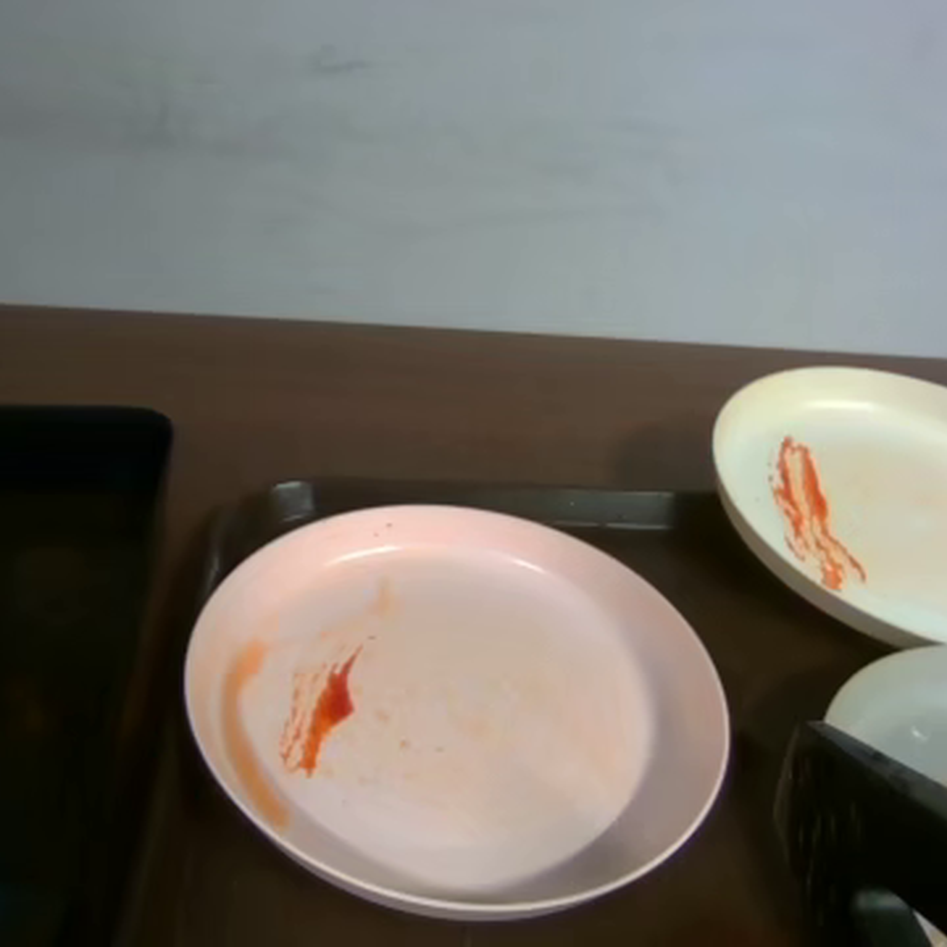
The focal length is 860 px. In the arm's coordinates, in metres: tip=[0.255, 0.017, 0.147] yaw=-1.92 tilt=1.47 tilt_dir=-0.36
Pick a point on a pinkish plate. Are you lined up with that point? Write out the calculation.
Pinkish plate: at (456, 695)
Spot straight below the gripper: below the image
Error right in the image: about 0.043 m
Error up in the image: about 0.160 m
Image right, in the arm's axes = (cos(yaw), sin(yaw)) = (cos(-1.92), sin(-1.92)) = (-0.342, -0.940)
Image up, in the arm's axes = (-sin(yaw), cos(yaw)) = (0.940, -0.342)
Move = error right * image right + error up * image up = 0.043 * (-0.342, -0.940) + 0.160 * (0.940, -0.342) = (0.136, -0.095) m
Target = tip + move = (0.255, 0.017) + (0.136, -0.095) = (0.391, -0.078) m
Distance to move = sqrt(0.136^2 + (-0.095)^2) = 0.166 m
Lined up (within 0.02 m)? 0.166 >= 0.02, so no
